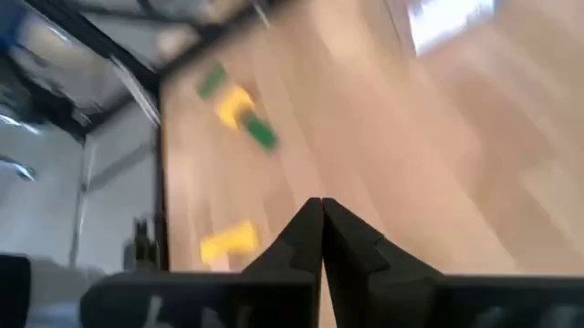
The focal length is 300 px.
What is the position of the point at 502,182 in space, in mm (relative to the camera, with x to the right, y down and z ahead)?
(214, 22, 294)

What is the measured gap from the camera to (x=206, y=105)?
22.52 inches

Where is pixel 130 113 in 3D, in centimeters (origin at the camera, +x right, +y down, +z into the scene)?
(-38.0, -11.4, 69.4)

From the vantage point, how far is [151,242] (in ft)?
1.528

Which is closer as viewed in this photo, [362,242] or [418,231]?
[362,242]

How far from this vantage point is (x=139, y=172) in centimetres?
58.7

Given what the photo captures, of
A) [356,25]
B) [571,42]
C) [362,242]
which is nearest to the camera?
[362,242]

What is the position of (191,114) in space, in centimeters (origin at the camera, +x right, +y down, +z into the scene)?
(-19.9, -9.4, 58.5)

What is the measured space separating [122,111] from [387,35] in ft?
2.057

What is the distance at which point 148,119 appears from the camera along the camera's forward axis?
644 mm

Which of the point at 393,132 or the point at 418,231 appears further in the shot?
the point at 393,132

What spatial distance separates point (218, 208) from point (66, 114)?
531 mm

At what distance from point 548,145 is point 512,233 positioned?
3.86 inches

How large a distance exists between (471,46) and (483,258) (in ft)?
0.852

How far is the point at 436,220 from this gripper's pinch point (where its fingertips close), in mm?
248

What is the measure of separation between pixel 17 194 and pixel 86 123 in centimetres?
252.9

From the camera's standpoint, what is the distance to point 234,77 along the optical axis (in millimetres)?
566

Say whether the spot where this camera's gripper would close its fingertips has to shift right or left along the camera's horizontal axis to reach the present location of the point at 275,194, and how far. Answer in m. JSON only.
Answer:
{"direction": "left", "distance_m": 0.033}

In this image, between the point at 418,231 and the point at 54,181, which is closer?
the point at 418,231

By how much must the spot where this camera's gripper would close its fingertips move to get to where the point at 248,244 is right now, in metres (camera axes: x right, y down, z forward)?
(-0.067, 0.094, 0.286)

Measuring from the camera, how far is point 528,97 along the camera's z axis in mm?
314

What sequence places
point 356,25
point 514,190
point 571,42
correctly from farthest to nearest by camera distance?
1. point 356,25
2. point 571,42
3. point 514,190

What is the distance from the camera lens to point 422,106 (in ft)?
1.204

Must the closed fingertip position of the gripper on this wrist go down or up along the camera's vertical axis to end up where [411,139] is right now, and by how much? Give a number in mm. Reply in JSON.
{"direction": "up", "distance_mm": 45}

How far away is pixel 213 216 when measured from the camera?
1.490 feet

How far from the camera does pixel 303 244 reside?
70mm

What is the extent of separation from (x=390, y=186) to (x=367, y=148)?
59mm
